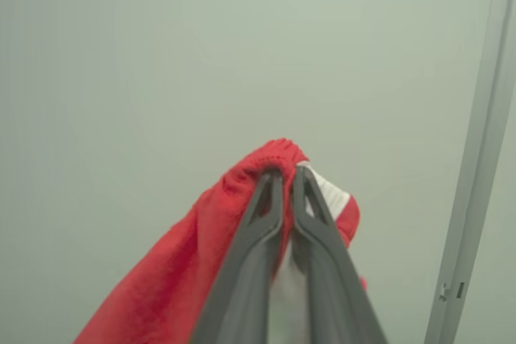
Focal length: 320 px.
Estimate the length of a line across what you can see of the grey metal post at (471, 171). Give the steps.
True size ~ 6.7 cm
Endpoints: (460, 169), (494, 175)
Size in pixels = sqrt((494 - 460)**2 + (175 - 169)**2) = 35 px
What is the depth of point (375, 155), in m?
0.59
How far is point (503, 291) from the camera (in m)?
0.62
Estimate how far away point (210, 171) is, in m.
0.61
